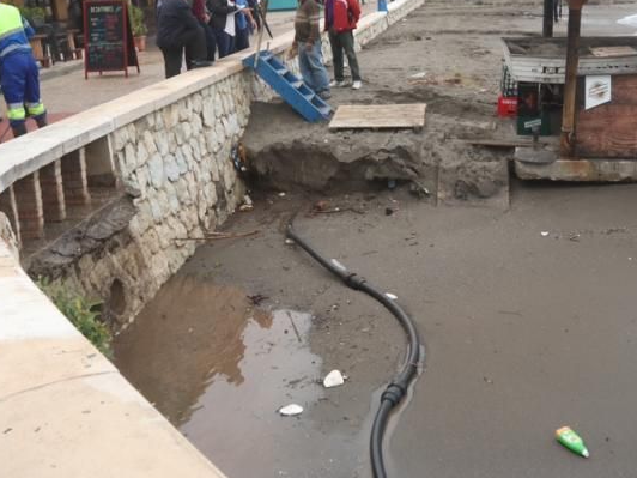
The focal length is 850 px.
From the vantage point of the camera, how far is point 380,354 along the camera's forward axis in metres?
6.71

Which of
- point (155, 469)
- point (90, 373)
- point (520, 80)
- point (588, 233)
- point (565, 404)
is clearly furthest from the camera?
point (520, 80)

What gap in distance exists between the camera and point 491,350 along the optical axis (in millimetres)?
6563

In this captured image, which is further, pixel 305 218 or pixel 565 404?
pixel 305 218

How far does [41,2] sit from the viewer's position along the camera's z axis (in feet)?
69.7

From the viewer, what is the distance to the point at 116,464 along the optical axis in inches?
108

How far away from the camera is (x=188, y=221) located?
975 cm

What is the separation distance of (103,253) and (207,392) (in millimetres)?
1704

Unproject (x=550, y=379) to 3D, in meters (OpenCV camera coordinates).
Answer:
(1.65, 1.00, 6.03)

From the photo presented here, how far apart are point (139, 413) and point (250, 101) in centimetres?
966

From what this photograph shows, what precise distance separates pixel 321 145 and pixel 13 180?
5.11m

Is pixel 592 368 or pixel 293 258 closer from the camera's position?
pixel 592 368

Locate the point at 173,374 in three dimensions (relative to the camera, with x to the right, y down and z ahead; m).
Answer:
(-1.15, 1.07, 6.94)

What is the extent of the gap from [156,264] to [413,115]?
181 inches

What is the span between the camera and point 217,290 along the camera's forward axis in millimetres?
8611

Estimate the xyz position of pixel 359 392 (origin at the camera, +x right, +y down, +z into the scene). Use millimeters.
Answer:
(301, 1095, 6172)

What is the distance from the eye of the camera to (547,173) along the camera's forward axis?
1042 cm

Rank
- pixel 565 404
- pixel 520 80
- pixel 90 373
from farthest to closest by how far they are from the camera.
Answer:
pixel 520 80 > pixel 565 404 > pixel 90 373

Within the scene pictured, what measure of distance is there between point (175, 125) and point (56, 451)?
706 centimetres

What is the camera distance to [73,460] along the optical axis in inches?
110

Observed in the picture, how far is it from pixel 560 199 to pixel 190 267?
176 inches

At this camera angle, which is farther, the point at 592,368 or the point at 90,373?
the point at 592,368

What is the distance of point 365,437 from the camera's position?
5.51 meters
